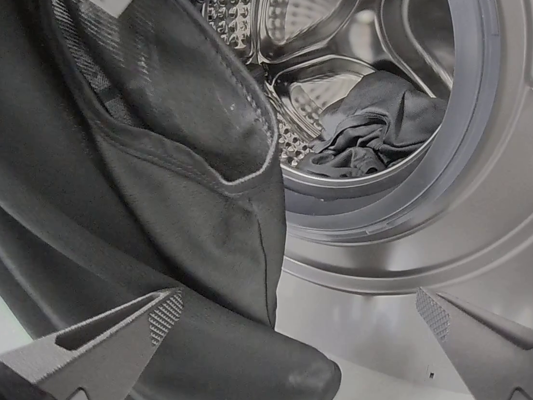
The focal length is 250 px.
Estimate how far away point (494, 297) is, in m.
0.150
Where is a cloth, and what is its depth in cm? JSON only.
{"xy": [384, 120], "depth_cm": 28.0}
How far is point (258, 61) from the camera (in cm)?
53.1
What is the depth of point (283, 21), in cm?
46.7
